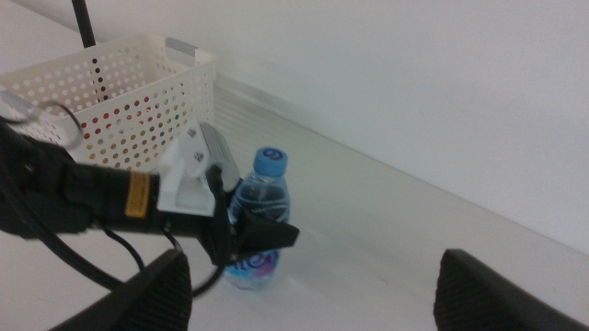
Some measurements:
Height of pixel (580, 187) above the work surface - 0.091 meters
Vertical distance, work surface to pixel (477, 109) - 0.143 meters
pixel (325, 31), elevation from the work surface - 0.185 meters
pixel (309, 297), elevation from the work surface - 0.000 meters
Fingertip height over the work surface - 0.305 meters
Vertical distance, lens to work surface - 0.402 meters
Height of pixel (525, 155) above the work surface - 0.105 meters
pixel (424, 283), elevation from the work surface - 0.000 meters
